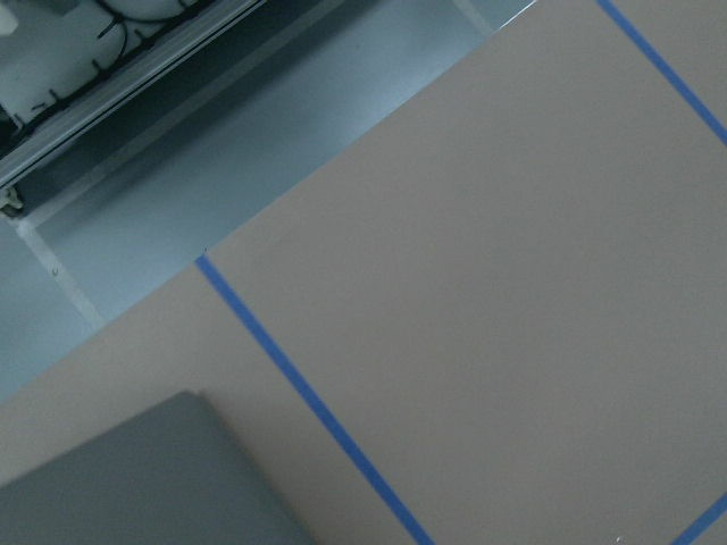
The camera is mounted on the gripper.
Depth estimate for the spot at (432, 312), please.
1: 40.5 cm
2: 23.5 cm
1
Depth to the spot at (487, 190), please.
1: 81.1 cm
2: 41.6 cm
2
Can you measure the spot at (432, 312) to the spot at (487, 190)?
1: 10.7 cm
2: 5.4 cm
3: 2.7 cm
1
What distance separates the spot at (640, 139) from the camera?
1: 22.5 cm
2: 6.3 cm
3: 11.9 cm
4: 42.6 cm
4
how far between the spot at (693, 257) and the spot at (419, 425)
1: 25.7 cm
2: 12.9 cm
1
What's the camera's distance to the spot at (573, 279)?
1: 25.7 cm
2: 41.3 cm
2
